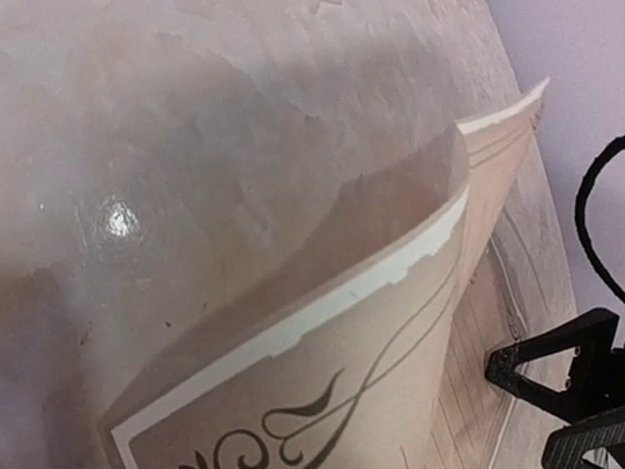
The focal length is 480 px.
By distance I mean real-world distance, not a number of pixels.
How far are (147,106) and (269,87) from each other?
0.047m

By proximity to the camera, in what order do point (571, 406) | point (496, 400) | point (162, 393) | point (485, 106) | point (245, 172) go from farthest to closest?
point (485, 106) > point (496, 400) > point (571, 406) > point (245, 172) > point (162, 393)

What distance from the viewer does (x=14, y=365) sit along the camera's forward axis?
7.4cm

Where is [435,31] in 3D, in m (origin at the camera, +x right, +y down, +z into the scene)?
(0.077, -0.127, 0.274)

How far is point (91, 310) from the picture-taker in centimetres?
8.9

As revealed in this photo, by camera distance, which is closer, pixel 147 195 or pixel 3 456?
pixel 3 456

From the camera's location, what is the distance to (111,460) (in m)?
0.083

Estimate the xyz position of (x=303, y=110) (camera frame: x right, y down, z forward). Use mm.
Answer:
(-3, -41, 154)

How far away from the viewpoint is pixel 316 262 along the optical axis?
0.471 feet

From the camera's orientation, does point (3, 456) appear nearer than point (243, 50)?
Yes

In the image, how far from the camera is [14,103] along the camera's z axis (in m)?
0.083

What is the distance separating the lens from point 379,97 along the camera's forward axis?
0.197m

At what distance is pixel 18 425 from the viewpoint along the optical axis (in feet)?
0.233

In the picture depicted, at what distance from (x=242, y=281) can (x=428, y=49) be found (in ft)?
0.651

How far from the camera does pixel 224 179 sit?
123 mm

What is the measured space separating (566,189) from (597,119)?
3.42 inches

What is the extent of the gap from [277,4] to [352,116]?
5.1 centimetres

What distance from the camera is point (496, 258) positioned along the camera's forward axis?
26.3 centimetres

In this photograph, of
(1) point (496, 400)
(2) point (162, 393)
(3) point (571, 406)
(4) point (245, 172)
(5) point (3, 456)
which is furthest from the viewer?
(1) point (496, 400)

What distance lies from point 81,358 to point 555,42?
21.31 inches

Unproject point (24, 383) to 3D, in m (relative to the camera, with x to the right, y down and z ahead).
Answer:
(-0.053, 0.027, 0.074)

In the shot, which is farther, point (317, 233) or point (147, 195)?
point (317, 233)
